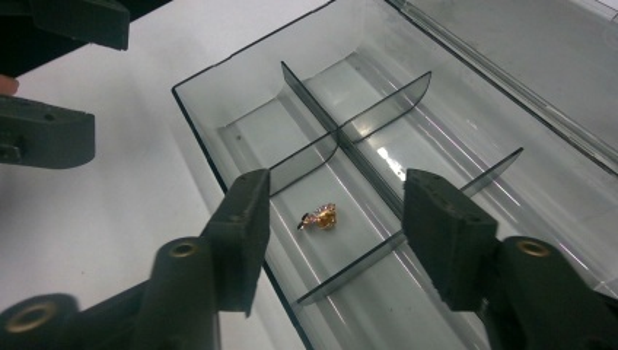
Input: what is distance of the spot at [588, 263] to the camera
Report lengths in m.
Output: Around 0.133 m.
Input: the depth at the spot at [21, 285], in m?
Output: Around 0.172 m.
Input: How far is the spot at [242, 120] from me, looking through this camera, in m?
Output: Around 0.198 m.
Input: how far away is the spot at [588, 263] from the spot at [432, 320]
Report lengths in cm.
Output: Around 7.0 cm.
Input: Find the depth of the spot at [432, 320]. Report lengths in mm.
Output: Around 133 mm.
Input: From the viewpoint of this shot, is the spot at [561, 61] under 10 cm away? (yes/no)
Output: No.
